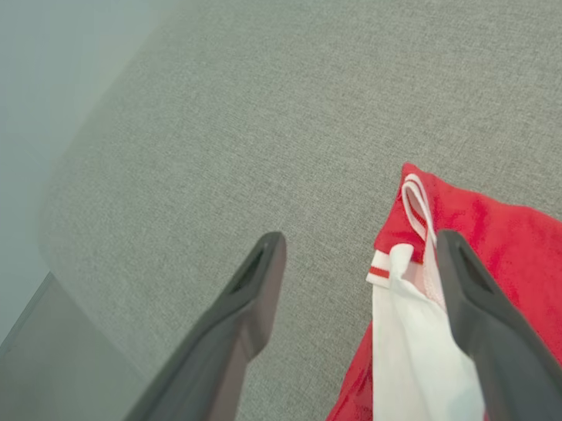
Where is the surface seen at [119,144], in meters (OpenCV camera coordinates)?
(-0.158, -0.066, 0.411)

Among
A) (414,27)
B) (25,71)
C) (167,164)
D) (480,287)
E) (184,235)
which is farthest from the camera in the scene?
(25,71)

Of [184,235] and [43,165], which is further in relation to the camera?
[43,165]

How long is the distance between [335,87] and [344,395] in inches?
8.26

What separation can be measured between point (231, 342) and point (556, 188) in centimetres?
18.9

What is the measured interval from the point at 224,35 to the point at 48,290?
79.9 cm

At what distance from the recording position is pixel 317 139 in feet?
0.901

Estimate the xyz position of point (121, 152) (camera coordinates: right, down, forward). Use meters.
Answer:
(-0.154, -0.058, 0.404)

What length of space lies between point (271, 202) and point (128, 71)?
0.988 feet

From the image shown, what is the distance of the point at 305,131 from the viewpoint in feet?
0.927

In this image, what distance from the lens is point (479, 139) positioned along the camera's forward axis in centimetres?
21.1

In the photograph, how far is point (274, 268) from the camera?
9.6cm

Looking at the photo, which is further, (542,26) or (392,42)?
(392,42)

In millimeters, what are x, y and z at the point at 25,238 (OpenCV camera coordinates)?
(-508, 56, 848)

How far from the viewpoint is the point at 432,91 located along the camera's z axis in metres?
0.241

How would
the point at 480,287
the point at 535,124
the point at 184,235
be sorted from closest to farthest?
1. the point at 480,287
2. the point at 535,124
3. the point at 184,235

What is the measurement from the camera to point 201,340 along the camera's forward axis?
7.5cm

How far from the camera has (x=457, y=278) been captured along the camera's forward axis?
0.270 ft

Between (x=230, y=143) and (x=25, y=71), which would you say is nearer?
(x=230, y=143)

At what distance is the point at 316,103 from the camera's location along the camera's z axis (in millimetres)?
289

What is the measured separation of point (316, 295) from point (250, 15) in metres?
0.292

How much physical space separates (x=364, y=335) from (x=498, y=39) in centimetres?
20.8

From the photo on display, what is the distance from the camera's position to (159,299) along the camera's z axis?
1.017ft
